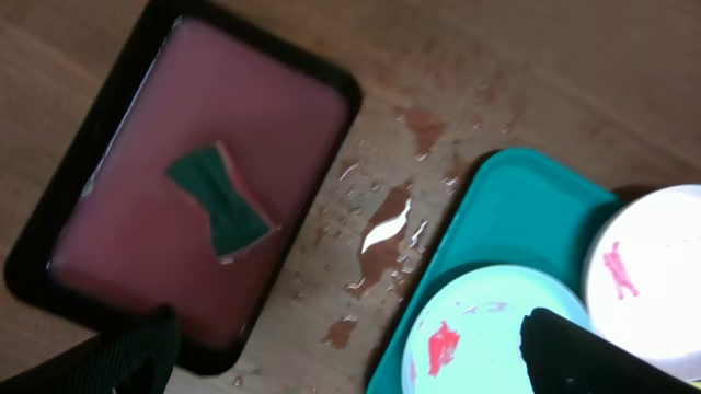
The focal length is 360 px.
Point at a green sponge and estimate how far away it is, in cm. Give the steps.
Pixel: (219, 197)
Edge pixels: (191, 153), (247, 246)
Size in the image = √((247 − 191)² + (246 − 153)²) = 109 px
Physical size ≈ 8.7 cm
Depth = focal length × physical size / size in the image = 360 × 8.7 / 109 = 28.7 cm
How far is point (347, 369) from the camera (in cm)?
32.5
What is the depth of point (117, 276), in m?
0.300
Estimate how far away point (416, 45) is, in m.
0.340
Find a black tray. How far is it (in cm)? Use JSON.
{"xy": [349, 90], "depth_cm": 30.9}
